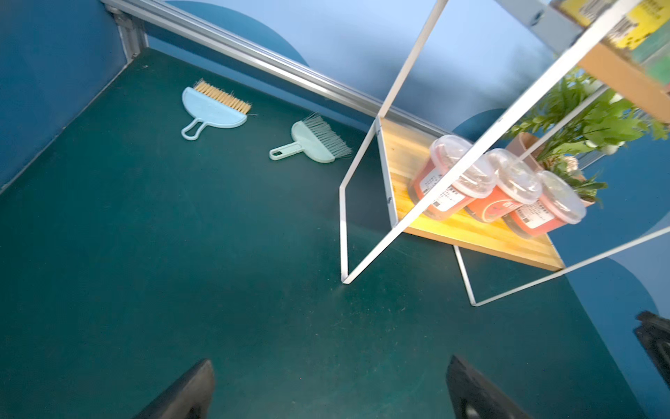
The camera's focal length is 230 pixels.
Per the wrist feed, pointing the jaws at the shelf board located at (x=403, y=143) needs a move up.
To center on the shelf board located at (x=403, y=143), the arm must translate right.
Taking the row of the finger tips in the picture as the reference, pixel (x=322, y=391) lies below it.
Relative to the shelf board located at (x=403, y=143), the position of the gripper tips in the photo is lower.
